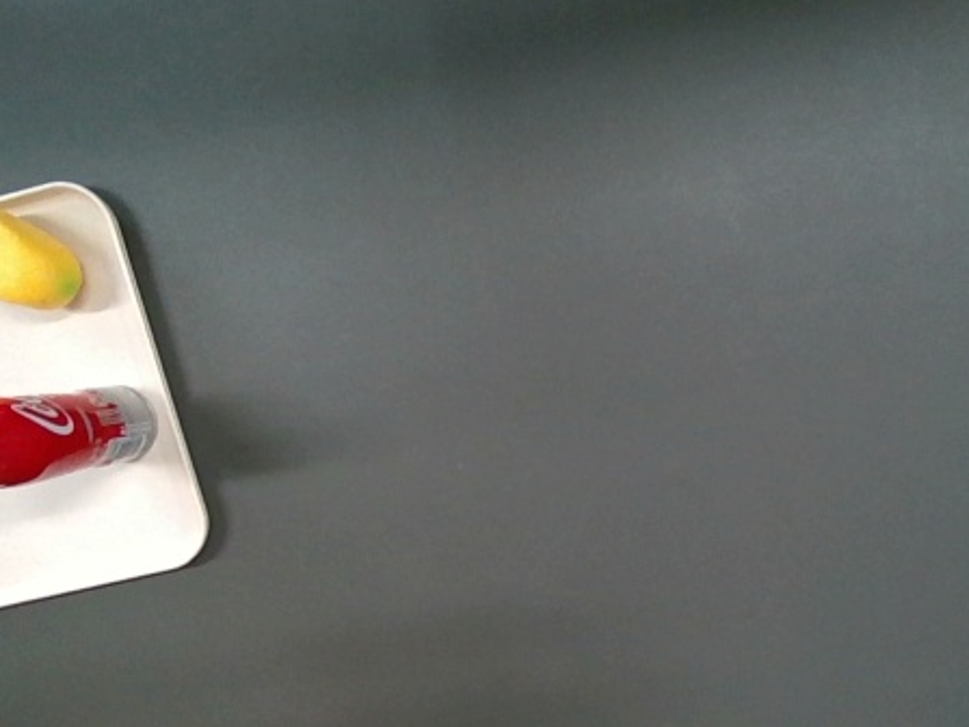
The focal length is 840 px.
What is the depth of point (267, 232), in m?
0.550
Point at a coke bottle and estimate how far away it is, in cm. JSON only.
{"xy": [20, 440], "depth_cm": 45.7}
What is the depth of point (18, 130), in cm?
54.6
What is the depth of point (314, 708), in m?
0.601
